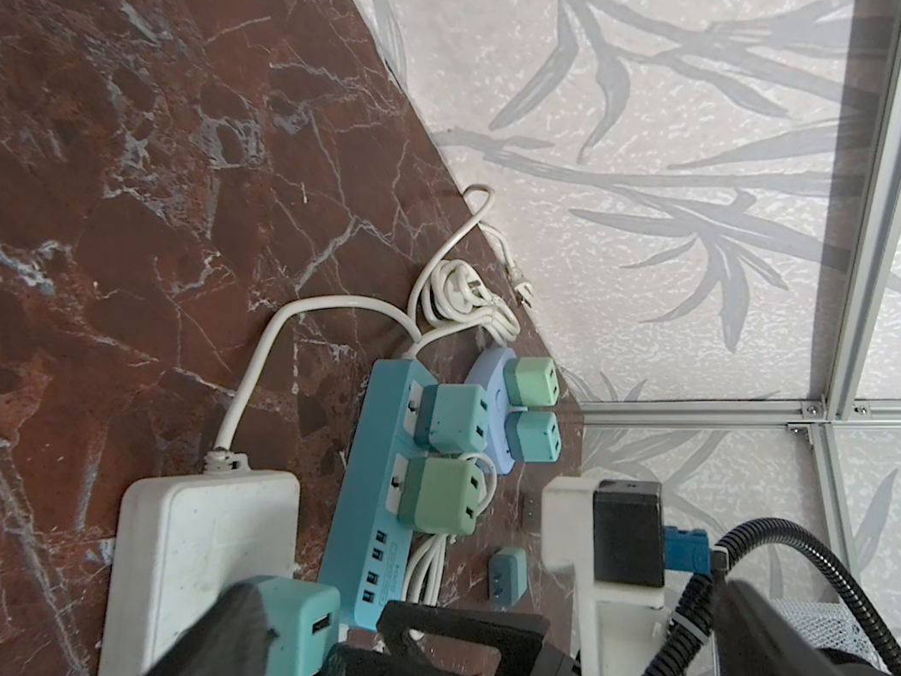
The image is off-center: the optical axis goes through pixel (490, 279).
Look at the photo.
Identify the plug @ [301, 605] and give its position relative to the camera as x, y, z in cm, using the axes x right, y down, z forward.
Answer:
(-7.5, 12.0, 22.9)
